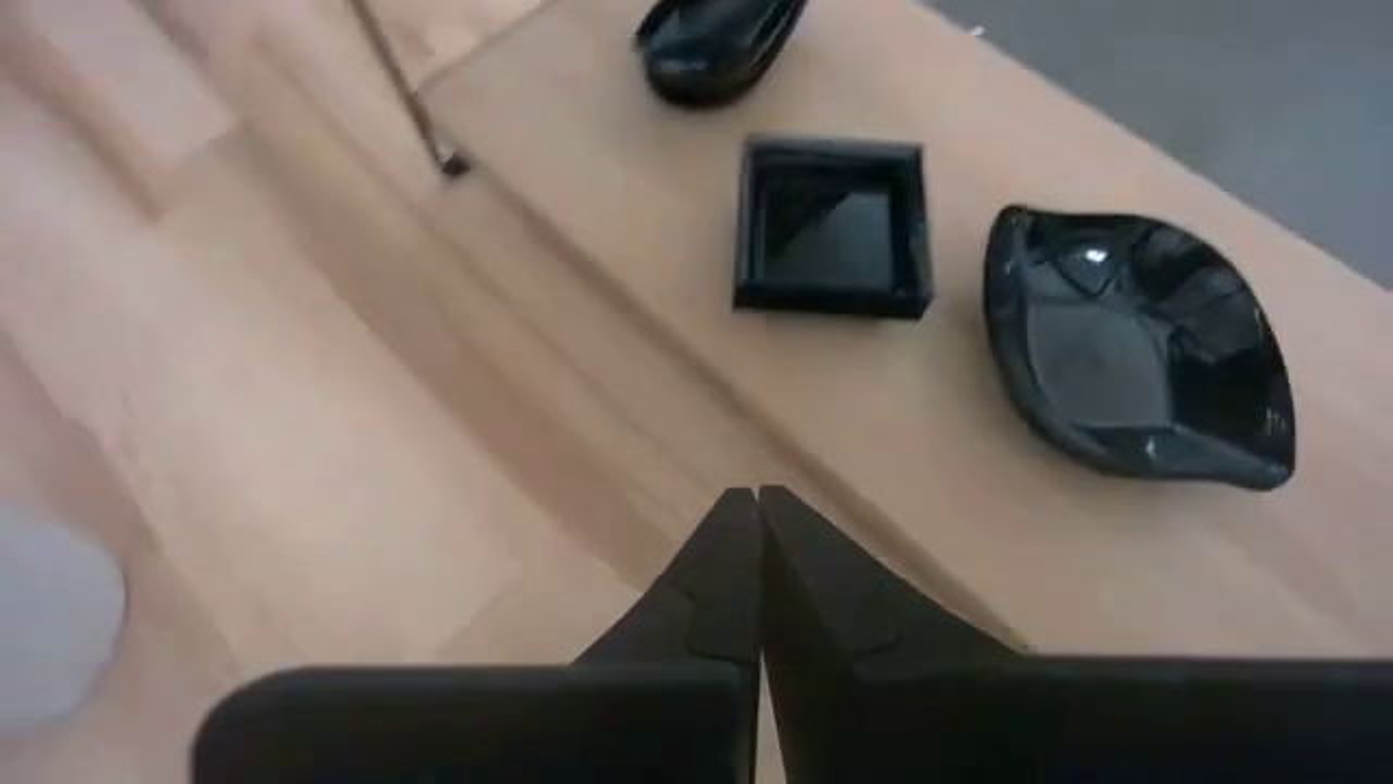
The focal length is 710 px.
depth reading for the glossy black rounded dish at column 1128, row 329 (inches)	8.7
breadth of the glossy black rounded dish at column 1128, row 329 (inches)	3.5
